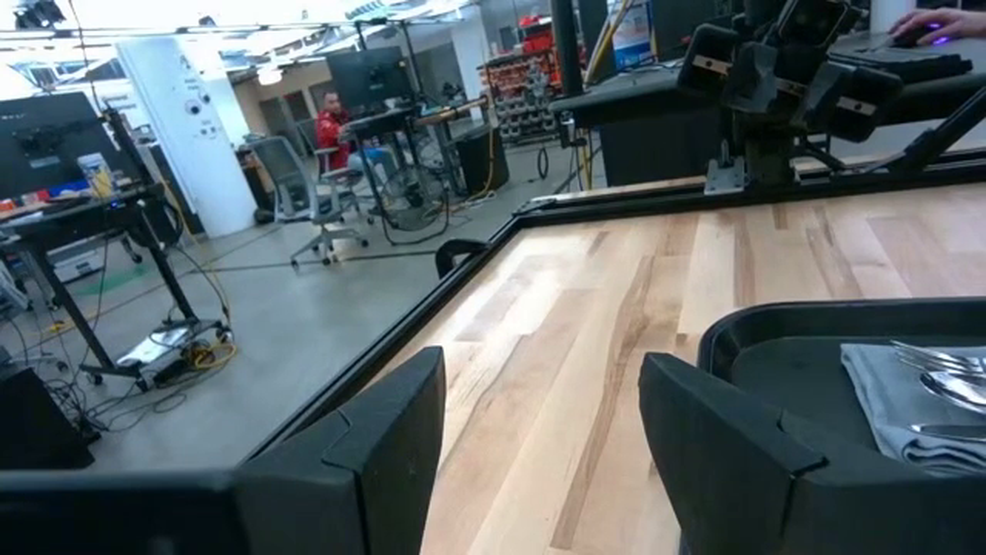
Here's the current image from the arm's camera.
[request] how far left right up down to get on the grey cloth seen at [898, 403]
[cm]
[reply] right by 22.7 cm / down by 11.1 cm
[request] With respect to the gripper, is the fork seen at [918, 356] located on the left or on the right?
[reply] right
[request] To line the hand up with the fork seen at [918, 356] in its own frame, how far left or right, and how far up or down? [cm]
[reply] right by 25.9 cm / down by 9.8 cm
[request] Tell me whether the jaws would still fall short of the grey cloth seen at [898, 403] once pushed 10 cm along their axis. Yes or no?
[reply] yes
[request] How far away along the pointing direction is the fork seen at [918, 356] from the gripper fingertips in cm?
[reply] ~18.5 cm
